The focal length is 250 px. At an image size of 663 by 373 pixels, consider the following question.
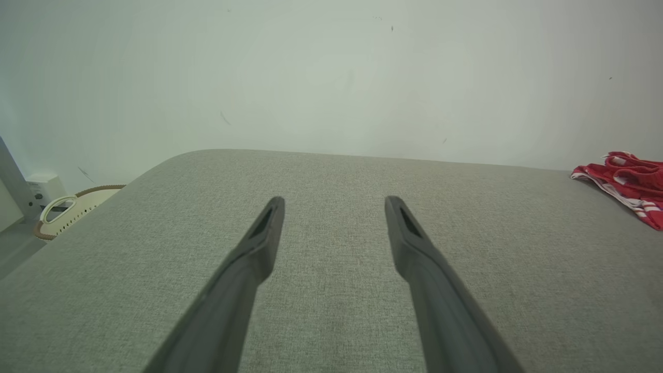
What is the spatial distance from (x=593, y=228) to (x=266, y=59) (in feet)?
1.998

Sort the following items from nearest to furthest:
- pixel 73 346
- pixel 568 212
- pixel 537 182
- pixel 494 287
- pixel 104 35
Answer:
pixel 73 346 < pixel 494 287 < pixel 568 212 < pixel 537 182 < pixel 104 35

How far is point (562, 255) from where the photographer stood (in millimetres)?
256

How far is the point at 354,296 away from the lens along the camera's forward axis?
0.686ft

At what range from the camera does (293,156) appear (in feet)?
1.455

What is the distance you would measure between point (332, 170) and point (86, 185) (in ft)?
2.400

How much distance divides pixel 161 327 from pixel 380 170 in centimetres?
32.4

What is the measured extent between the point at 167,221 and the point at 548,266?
400mm

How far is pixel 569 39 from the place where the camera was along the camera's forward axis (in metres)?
0.512

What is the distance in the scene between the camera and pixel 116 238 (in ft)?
0.838

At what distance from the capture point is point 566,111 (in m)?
0.578

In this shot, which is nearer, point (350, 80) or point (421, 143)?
point (350, 80)

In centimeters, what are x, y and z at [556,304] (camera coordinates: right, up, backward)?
(19.5, -10.8, -21.0)

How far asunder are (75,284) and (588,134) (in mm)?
968

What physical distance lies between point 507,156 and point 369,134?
35.6cm

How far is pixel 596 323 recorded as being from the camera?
197mm

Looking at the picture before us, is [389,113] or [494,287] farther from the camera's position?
[389,113]

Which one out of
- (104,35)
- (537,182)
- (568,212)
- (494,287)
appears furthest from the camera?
(104,35)

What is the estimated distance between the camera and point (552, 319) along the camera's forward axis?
0.199 meters

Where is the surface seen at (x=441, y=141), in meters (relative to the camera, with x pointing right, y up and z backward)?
(0.266, 0.094, -0.612)

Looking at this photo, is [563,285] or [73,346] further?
[563,285]

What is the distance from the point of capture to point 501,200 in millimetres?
339

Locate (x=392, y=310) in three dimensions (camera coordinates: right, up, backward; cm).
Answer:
(4.9, -10.3, -19.9)
